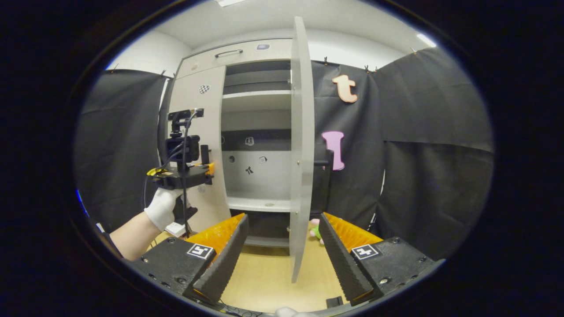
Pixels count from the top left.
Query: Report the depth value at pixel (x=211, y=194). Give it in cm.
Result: ~44.0 cm.
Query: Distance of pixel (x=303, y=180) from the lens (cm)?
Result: ~16.9 cm.
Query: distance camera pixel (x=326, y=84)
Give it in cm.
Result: ~74.6 cm.
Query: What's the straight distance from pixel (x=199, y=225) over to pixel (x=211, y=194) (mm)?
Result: ~204 mm.
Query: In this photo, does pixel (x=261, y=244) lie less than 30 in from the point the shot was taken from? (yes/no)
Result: Yes.
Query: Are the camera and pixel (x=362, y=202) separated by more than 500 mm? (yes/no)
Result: Yes.
